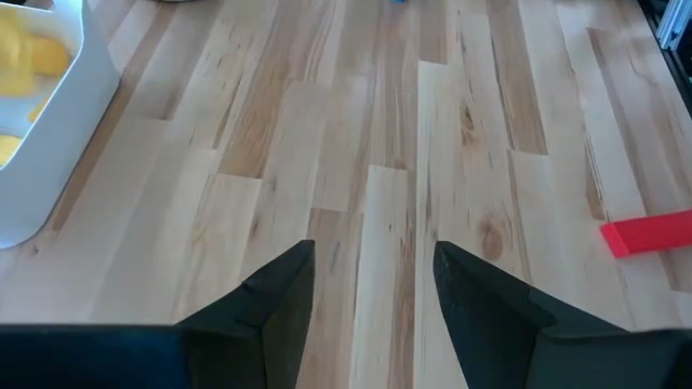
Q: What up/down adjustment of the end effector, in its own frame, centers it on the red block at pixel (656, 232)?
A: 7.6 centimeters down
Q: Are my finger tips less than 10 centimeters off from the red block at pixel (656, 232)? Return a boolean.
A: false
